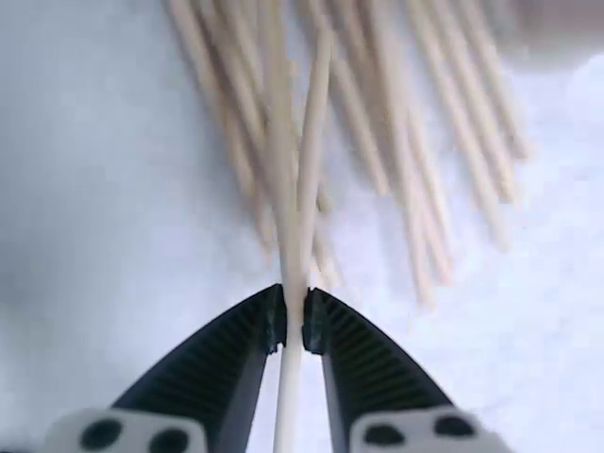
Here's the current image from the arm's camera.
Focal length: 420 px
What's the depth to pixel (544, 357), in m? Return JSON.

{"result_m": 0.160}

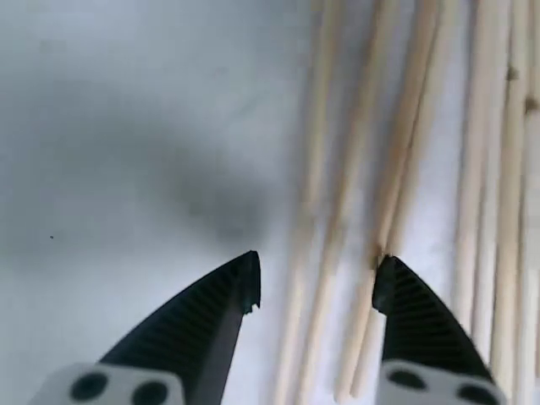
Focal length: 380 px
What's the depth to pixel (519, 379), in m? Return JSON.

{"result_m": 0.155}

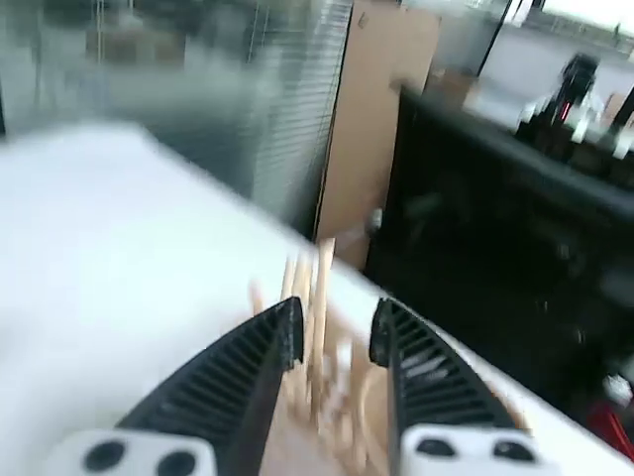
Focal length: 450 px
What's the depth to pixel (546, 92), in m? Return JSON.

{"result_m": 1.856}

